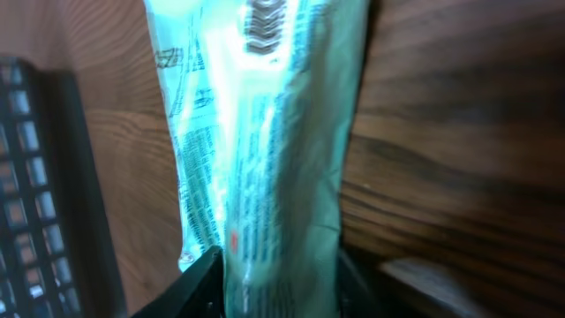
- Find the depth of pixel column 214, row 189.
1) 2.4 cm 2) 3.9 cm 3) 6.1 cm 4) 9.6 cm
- 4)
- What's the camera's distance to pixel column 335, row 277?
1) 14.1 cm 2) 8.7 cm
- 2)
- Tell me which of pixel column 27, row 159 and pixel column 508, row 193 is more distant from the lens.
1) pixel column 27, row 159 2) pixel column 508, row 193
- 1)
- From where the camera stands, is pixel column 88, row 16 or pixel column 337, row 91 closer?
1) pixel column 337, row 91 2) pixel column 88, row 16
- 1)
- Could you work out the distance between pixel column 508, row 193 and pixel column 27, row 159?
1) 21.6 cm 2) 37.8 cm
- 2)
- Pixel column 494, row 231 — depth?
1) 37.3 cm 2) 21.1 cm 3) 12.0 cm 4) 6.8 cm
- 4)
